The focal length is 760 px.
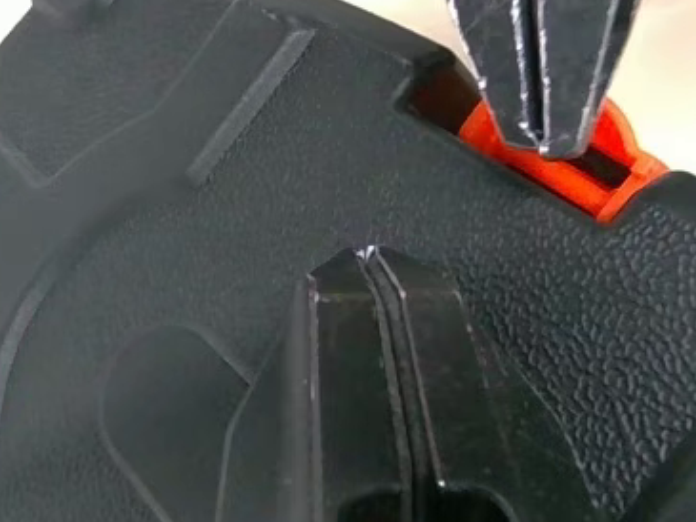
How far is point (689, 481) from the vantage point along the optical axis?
86 mm

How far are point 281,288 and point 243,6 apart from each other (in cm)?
5.8

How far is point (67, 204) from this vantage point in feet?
0.436

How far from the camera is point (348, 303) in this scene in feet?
0.248

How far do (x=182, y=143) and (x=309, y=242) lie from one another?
3.3 centimetres

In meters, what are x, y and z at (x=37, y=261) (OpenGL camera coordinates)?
(-0.056, 0.000, -0.133)

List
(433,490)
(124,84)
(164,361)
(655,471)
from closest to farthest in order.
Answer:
(433,490) < (655,471) < (164,361) < (124,84)

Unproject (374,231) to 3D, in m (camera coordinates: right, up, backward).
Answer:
(0.004, 0.004, -0.106)

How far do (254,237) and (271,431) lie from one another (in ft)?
0.170

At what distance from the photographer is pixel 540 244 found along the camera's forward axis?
0.323 feet

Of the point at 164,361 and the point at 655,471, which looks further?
the point at 164,361

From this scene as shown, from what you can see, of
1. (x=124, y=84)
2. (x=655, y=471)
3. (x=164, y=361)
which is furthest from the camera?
(x=124, y=84)

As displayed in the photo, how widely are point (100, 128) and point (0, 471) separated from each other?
0.063 m

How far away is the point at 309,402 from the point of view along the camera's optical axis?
2.53 inches

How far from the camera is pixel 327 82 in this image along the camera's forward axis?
0.119 meters

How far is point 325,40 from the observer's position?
0.402ft

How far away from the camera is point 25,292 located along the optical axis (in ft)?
0.432

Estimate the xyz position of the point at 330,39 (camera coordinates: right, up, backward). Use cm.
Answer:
(-0.3, 3.6, -12.2)

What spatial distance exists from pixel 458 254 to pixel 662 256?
25mm

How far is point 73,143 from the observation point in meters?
0.139

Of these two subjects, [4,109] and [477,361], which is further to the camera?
[4,109]

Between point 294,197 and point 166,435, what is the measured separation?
39mm
